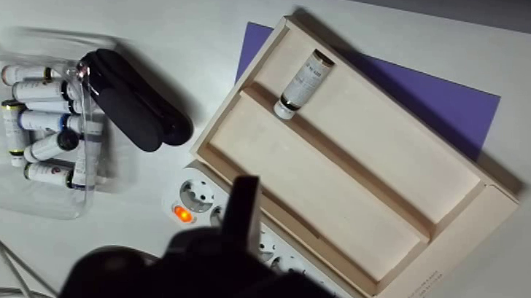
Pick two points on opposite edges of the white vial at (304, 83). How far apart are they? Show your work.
Real span ≈ 7.8 cm
Edge pixels: (278, 117), (325, 57)
Apparent span = √((325 − 278)² + (117 − 57)²) = 76 px
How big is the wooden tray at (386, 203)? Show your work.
Real span ≈ 28.6 cm
Edge pixels: (235, 86), (457, 264)
Apparent span = √((457 − 235)² + (264 − 86)²) = 285 px
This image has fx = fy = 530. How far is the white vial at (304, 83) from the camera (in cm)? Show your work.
Depth = focal length × real span ÷ apparent span = 530 × 7.8 ÷ 76 = 54.4 cm
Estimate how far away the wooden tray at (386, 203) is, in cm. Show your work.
Depth = focal length × real span ÷ apparent span = 530 × 28.6 ÷ 285 = 53.2 cm
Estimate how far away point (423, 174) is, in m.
0.535
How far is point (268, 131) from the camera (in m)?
0.562
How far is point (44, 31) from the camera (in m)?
0.597
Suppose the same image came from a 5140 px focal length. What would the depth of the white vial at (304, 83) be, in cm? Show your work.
Depth = focal length × real span ÷ apparent span = 5140 × 7.8 ÷ 76 = 527.5 cm
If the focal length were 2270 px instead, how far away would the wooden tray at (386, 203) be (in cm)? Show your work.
Depth = focal length × real span ÷ apparent span = 2270 × 28.6 ÷ 285 = 227.8 cm
